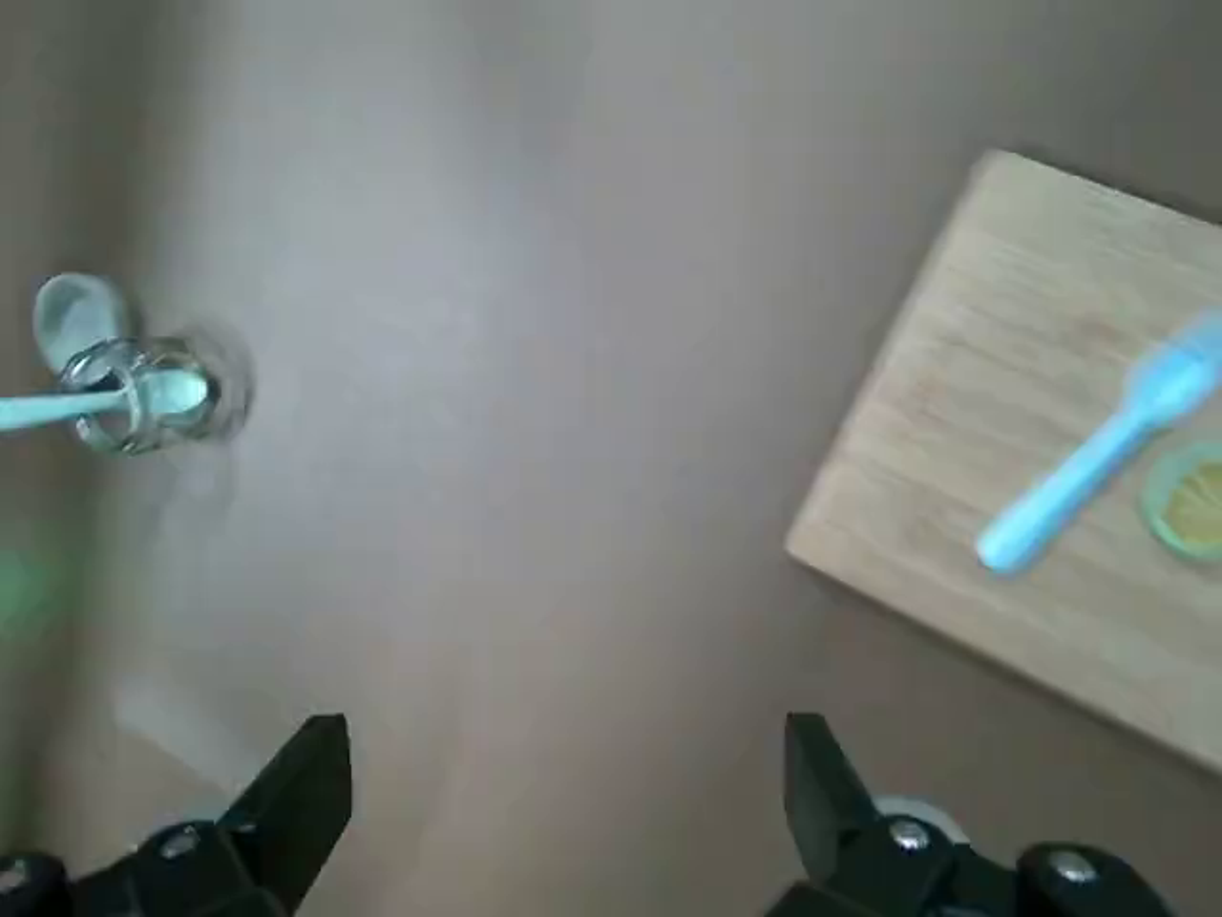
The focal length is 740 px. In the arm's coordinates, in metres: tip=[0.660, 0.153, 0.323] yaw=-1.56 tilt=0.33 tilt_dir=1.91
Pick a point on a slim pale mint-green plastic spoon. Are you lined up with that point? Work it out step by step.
Slim pale mint-green plastic spoon: at (1177, 377)
Going straight down, the gripper lands at: (762, 443)
Offset right in the image ≈ 0.198 m
Offset up in the image ≈ 0.048 m
Image right, in the arm's axes = (cos(yaw), sin(yaw)) = (cos(-1.56), sin(-1.56)) = (0.011, -1.000)
Image up, in the arm's axes = (-sin(yaw), cos(yaw)) = (1.000, 0.011)
Move = offset right × image right + offset up × image up = 0.198 × (0.011, -1.000) + 0.048 × (1.000, 0.011) = (0.050, -0.197) m
Goal = tip + move = (0.660, 0.153) + (0.050, -0.197) = (0.710, -0.044) m
Distance to move = √(0.050² + (-0.197)²) = 0.203 m
Lined up (within 0.02 m)? 0.203 ≥ 0.02, so no
